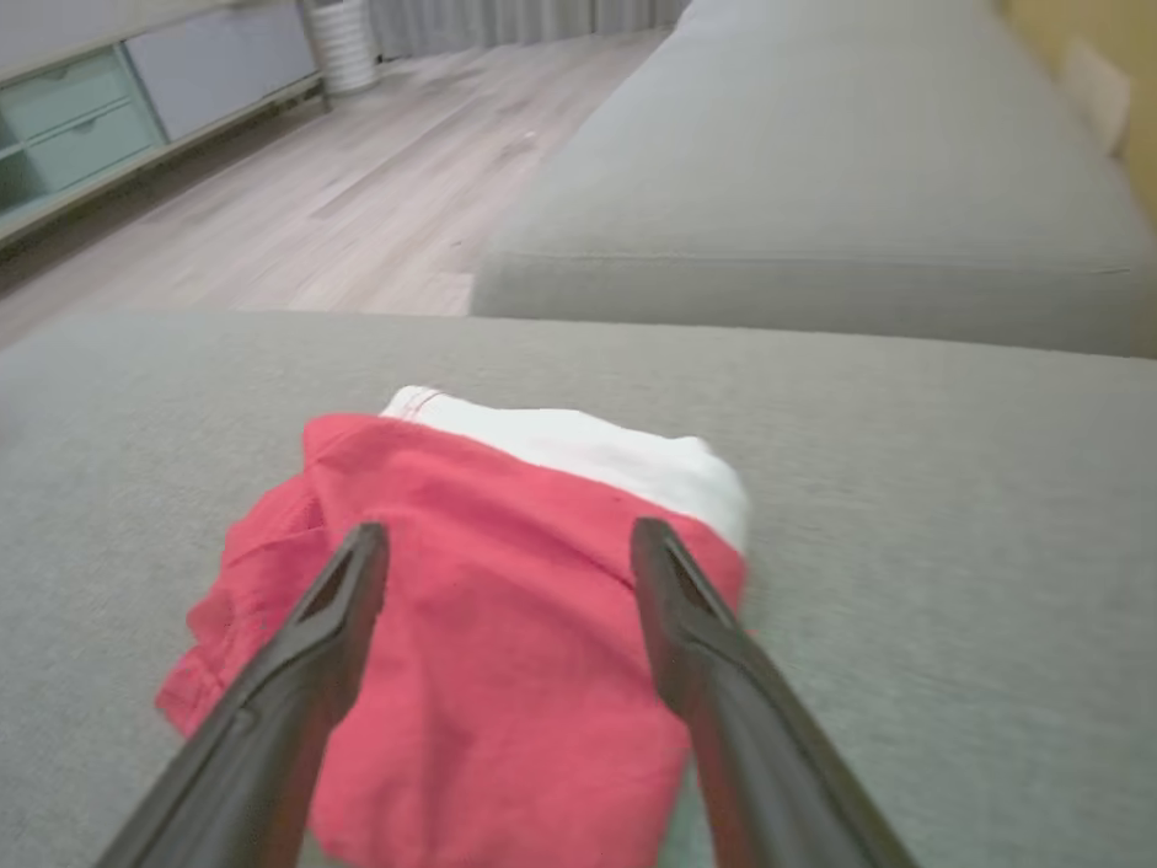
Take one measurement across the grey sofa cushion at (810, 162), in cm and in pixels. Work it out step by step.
Actual size ≈ 50.5 cm
Edge pixels: (563, 147), (1126, 182)
Size in the image = √((1126 − 563)² + (182 − 147)²) = 564 px
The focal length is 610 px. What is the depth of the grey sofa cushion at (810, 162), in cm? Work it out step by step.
Depth = focal length × actual size / size in the image = 610 × 50.5 / 564 = 54.6 cm
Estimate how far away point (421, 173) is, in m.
1.882
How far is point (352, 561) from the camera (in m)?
0.096
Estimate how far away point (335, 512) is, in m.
0.192
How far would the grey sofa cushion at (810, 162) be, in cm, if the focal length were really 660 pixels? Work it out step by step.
Depth = focal length × actual size / size in the image = 660 × 50.5 / 564 = 59.1 cm
